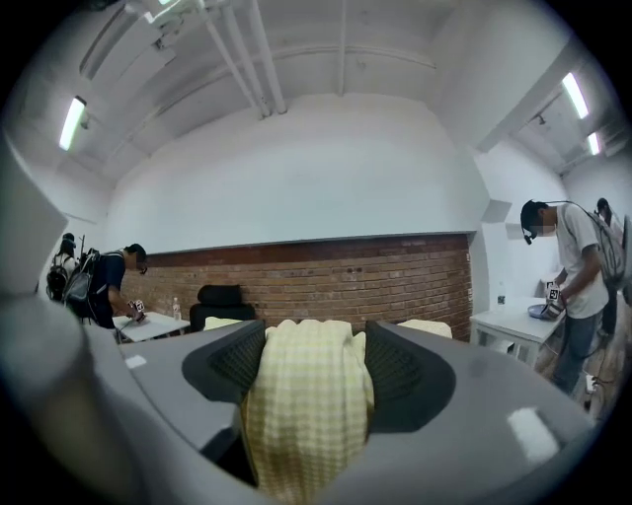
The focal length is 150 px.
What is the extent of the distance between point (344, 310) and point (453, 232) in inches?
42.03

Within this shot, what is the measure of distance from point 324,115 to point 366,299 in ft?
5.509

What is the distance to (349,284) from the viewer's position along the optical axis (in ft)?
3.502

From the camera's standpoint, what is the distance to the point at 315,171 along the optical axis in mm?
1064

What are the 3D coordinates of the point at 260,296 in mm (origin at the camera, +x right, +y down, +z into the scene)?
(-441, 366, 1116)

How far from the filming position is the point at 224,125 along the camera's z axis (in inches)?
49.04

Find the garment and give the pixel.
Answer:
(308, 404)

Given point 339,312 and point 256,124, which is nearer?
point 339,312

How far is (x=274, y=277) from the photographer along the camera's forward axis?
112.3cm

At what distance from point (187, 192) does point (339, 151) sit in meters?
1.507

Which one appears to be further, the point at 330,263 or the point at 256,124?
the point at 256,124

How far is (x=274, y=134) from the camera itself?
1149 mm

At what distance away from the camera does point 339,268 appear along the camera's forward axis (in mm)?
1087

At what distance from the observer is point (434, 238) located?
1.040m

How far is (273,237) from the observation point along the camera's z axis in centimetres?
103.4

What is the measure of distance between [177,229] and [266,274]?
40.80 inches

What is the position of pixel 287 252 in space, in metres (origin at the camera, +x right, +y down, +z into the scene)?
(-0.215, 0.019, 1.135)
